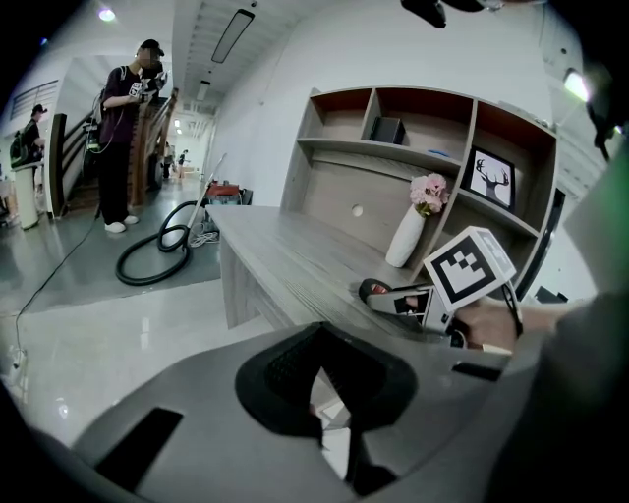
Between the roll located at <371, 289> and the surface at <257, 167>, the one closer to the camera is the roll located at <371, 289>.
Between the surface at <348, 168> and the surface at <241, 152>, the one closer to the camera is the surface at <348, 168>.
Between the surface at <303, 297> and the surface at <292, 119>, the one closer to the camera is the surface at <303, 297>.
